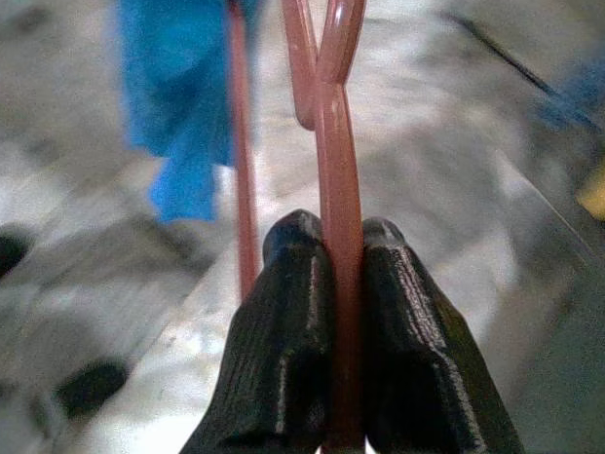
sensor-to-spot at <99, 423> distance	64.5 centimetres
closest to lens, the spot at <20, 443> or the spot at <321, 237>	the spot at <321, 237>
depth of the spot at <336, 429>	6.6 centimetres
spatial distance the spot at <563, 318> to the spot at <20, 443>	93.3 centimetres
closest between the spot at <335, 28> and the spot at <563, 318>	the spot at <335, 28>
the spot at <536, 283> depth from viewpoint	90.5 centimetres
